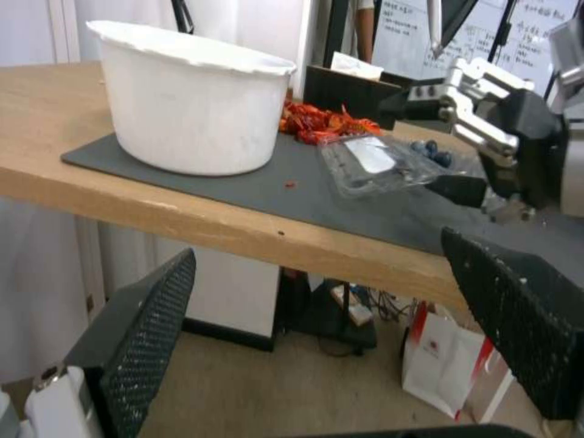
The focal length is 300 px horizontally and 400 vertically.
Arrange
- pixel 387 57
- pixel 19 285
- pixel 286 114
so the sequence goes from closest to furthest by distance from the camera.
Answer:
pixel 286 114, pixel 19 285, pixel 387 57

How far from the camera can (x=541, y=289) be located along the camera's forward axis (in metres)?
0.075

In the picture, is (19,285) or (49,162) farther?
(19,285)

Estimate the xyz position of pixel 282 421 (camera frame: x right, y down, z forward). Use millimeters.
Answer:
(-32, 505, 978)

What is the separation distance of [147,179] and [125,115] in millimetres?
54

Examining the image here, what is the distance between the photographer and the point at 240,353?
114.7cm

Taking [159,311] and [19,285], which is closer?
[159,311]

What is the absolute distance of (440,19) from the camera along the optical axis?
3.120ft

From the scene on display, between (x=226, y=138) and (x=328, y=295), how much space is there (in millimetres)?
1122

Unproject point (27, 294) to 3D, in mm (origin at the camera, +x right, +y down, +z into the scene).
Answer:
(-800, 169, 877)

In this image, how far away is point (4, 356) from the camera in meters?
0.918

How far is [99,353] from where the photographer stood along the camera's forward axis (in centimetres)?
7.0

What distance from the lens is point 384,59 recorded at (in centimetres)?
238.5

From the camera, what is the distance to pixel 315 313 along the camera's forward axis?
127.3 cm

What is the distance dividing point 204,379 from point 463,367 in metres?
0.912

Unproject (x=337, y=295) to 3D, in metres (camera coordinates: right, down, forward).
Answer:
(0.213, 0.264, 1.364)

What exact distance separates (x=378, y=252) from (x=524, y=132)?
0.128 m

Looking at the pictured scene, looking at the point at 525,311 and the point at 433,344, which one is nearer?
the point at 525,311

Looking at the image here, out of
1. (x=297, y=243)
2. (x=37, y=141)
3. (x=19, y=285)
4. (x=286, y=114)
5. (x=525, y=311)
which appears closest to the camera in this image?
(x=525, y=311)

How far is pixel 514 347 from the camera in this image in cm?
8.0

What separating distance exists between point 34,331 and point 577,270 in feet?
4.280

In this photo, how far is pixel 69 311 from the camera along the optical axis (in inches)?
37.17

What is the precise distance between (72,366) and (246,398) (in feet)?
3.442
